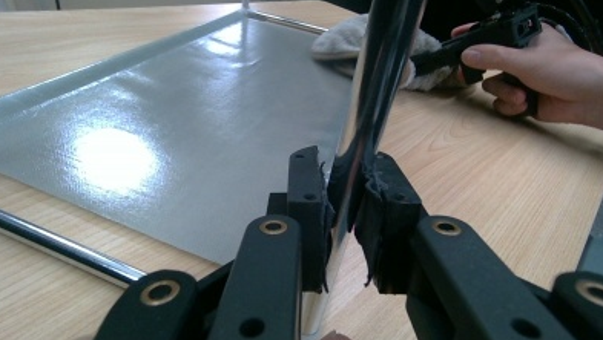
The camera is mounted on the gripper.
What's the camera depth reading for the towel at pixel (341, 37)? 40.6 cm
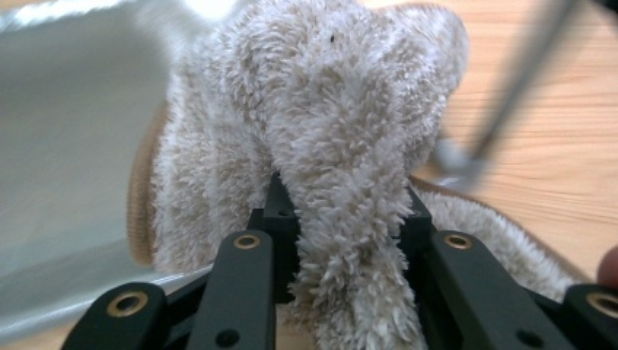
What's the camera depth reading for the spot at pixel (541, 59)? 19.4 cm
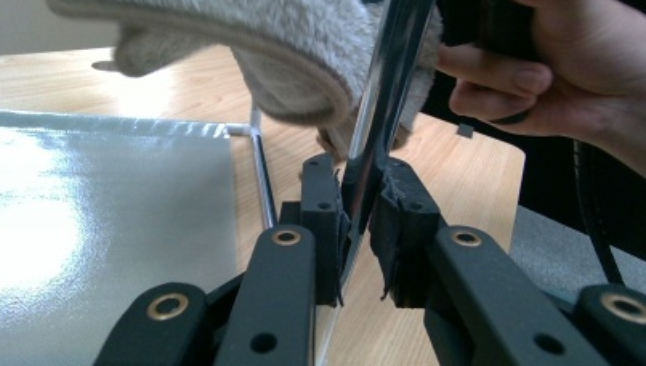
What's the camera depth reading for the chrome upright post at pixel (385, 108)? 7.9 cm
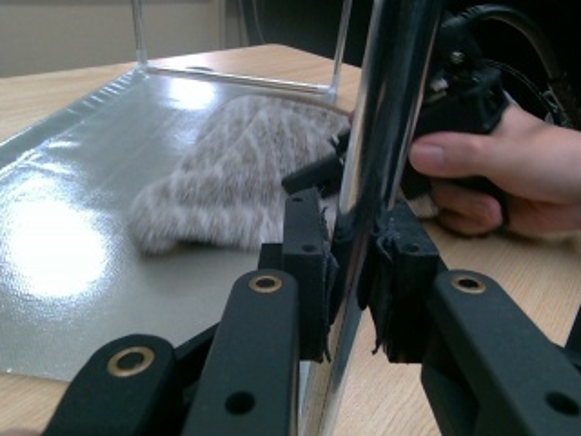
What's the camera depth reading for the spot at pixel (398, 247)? 8.0 cm
